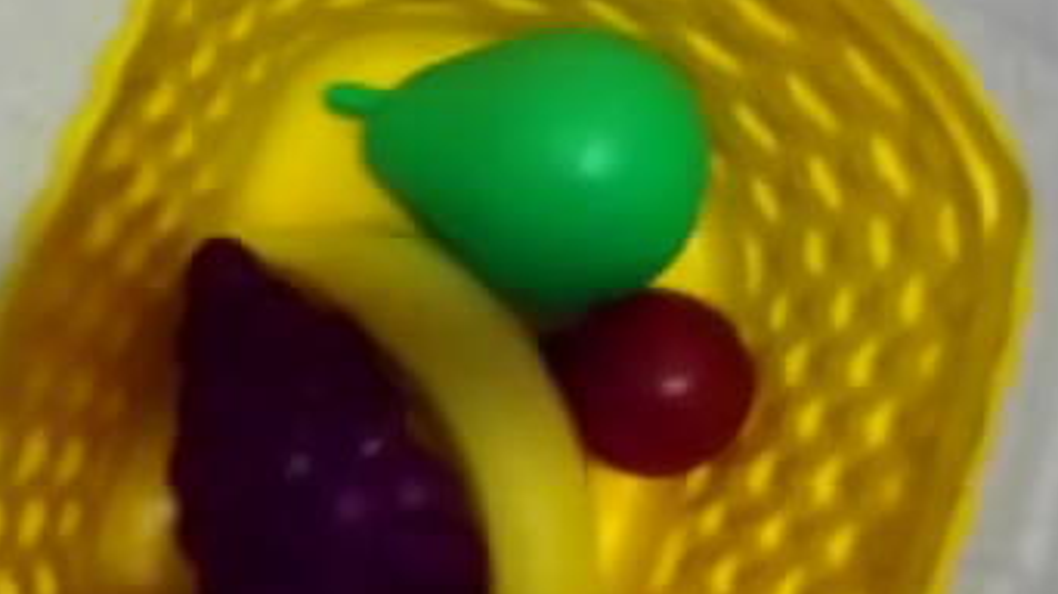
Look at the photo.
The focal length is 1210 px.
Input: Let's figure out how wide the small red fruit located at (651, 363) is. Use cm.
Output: ~4.2cm
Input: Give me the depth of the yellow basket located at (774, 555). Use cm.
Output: ~26.5cm
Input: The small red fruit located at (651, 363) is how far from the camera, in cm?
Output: ~26.9cm
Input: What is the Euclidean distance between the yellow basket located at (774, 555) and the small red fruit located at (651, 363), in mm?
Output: ~52mm
